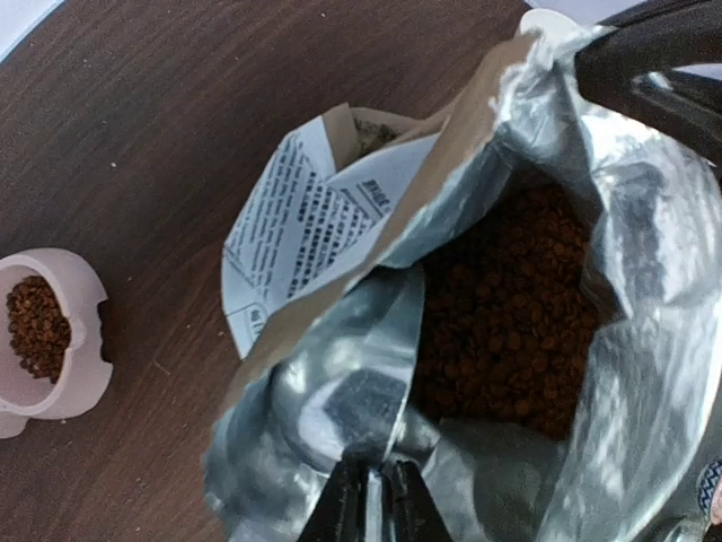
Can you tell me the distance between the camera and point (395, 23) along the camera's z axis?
348 mm

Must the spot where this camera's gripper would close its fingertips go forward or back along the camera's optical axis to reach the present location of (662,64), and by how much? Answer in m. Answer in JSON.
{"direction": "back", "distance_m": 0.035}

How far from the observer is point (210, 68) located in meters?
0.313

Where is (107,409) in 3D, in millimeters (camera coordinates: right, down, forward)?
(-240, 115, 275)

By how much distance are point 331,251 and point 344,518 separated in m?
0.116

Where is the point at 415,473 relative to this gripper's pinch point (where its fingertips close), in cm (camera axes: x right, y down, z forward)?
(0.9, -0.8, -1.1)

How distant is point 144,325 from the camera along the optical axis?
0.288 m

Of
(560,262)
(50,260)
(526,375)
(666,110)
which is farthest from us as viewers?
(50,260)

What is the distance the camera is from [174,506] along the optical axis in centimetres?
27.8

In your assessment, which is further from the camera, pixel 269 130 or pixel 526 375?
pixel 269 130

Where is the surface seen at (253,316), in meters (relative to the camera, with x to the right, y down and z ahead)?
(-0.057, 0.017, 0.176)

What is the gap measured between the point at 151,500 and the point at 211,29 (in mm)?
472

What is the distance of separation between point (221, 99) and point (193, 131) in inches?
1.60

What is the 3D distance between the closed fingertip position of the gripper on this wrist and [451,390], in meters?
0.083

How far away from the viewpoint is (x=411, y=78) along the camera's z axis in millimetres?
345

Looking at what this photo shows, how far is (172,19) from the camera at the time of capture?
0.308 meters

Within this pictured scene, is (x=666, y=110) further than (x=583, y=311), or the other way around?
(x=583, y=311)

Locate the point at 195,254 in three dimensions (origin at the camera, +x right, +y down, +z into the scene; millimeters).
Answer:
(-150, -24, 300)

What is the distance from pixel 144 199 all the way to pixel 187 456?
0.232 metres

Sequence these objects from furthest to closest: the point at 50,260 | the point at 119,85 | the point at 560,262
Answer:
1. the point at 119,85
2. the point at 50,260
3. the point at 560,262

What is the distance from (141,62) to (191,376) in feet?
1.051

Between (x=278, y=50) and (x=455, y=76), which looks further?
(x=455, y=76)

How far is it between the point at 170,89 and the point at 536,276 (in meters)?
0.358

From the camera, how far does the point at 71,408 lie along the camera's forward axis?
0.813 feet

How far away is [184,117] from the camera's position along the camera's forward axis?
306 mm

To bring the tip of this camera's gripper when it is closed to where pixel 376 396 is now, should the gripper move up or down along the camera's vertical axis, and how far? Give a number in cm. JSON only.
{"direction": "up", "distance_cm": 2.4}

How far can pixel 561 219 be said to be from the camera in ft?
0.631
